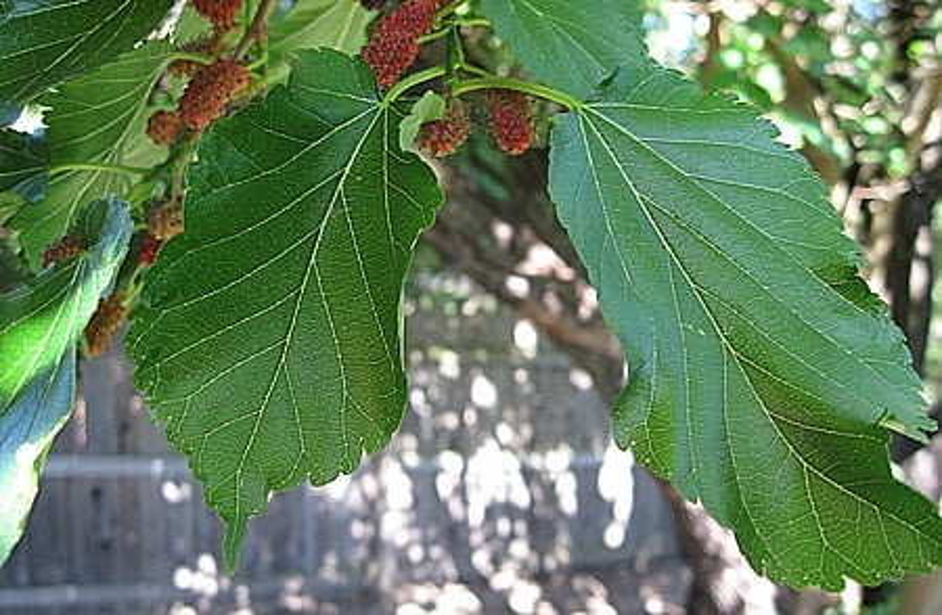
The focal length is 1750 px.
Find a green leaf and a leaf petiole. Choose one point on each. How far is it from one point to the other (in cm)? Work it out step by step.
Green leaf: at (285, 289), depth ≈ 39.0 cm
Leaf petiole: at (516, 86), depth ≈ 42.3 cm
Gap in the image plane ≈ 7.2 cm
Depth gap = 42.3 - 39.0 = 3.3 cm
Total distance = √(gap in the image plane² + depth gap²) = √(7.2² + 3.3²) = 7.9 cm
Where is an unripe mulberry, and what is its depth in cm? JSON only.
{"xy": [212, 93], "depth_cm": 43.9}
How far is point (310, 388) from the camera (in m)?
0.394
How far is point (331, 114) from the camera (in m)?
0.393
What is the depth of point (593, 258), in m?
0.388
